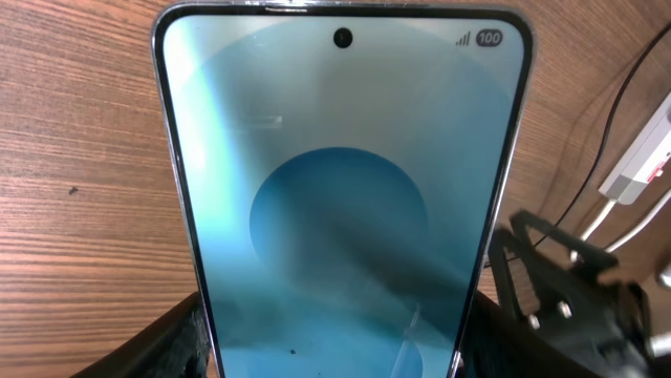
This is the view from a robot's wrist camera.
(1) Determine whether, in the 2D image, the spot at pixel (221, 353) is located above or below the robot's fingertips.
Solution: Below.
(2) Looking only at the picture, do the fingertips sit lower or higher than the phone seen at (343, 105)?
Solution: Lower.
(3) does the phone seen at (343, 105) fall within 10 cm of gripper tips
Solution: Yes.
